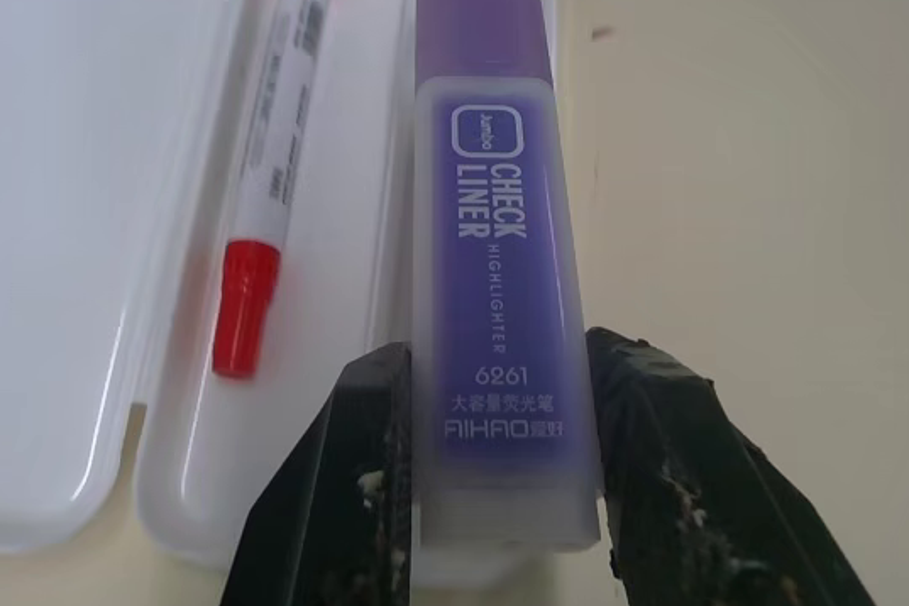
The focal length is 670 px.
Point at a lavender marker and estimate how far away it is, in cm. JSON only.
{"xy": [496, 281], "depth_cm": 9.2}
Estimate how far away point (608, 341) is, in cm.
9.3
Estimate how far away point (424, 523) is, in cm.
8.2
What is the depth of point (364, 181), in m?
0.176
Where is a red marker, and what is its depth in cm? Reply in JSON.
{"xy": [268, 165], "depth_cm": 17.4}
